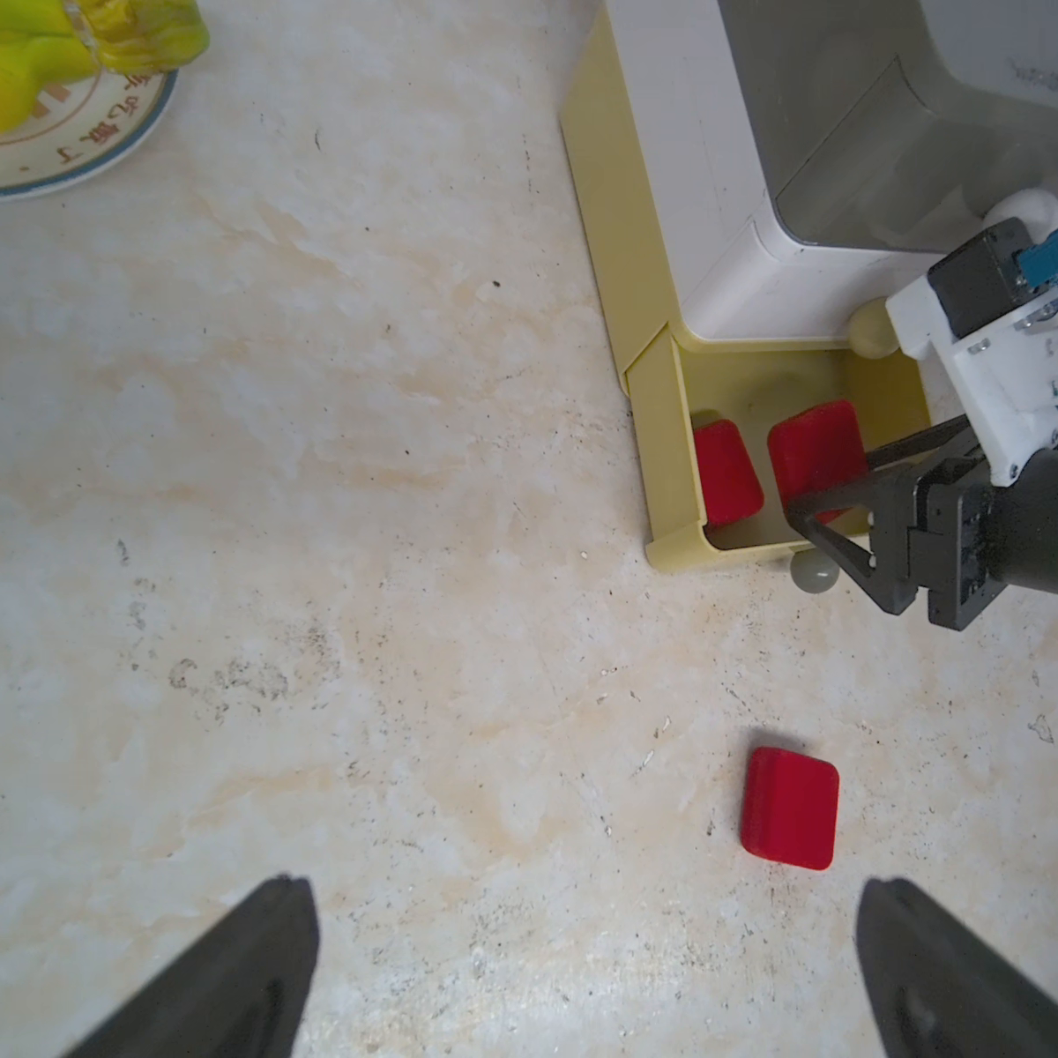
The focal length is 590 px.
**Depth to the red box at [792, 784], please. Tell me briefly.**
The z-distance from the camera to the red box at [792, 784] is 0.340 m.

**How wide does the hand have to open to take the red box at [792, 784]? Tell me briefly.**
To fit around the red box at [792, 784], the fingers should spread 0.055 m.

